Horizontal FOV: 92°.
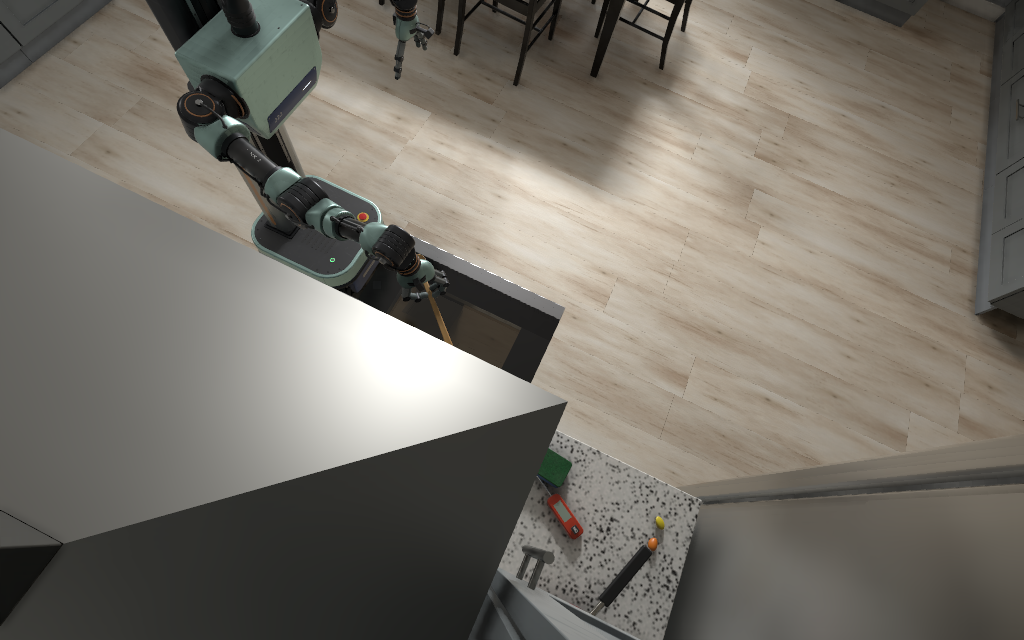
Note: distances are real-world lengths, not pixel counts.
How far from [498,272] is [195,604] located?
6.960 ft

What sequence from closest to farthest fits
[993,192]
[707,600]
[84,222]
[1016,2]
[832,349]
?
[84,222] < [707,600] < [832,349] < [993,192] < [1016,2]

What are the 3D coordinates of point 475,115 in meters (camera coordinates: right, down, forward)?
(-0.201, -1.124, 2.739)

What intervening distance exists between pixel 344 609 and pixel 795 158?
3.294 m

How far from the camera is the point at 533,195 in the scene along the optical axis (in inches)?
101.75

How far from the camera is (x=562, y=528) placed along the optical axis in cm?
113.9

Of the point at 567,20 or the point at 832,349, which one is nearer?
the point at 832,349

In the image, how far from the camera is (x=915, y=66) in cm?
333.5

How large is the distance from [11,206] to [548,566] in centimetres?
106.6

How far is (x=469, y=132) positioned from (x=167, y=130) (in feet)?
4.916

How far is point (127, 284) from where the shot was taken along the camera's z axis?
44.4 cm

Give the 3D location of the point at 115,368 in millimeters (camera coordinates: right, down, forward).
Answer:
(-300, 37, 377)

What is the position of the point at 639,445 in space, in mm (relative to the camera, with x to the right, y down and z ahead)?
(552, 543, 2159)

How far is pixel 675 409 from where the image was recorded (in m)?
2.239

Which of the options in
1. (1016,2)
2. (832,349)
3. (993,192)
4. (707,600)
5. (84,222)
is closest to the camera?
(84,222)

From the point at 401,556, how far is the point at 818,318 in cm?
267.1

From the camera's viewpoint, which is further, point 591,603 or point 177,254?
point 591,603

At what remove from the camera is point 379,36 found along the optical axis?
9.432 ft

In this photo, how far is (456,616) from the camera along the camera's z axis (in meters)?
0.423

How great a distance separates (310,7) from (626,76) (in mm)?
2142

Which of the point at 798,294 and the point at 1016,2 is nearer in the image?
the point at 798,294

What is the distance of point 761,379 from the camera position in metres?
2.344

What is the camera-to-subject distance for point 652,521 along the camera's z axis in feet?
3.830
